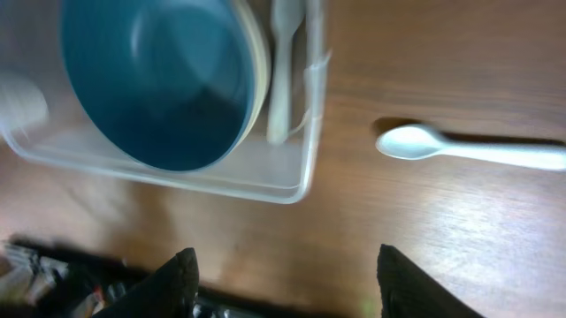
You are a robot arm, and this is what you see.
1. From the wrist camera's view, toward which side should the container near column 51, row 135 be moved to get in line with the gripper?
right
2. Which horizontal direction does the blue bowl near column 157, row 57 take toward the white spoon near column 411, row 142 in this image, right or left?
right
3. To get to the white spoon near column 411, row 142, what vertical direction in the photo does the blue bowl near column 157, row 57 need to move in?
down
4. Toward the container near column 51, row 135, does the blue bowl near column 157, row 57 need to move up or down in the image?
down
